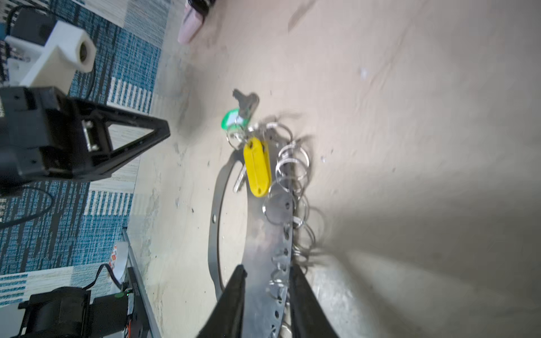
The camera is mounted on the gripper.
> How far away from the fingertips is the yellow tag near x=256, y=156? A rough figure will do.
8 cm.
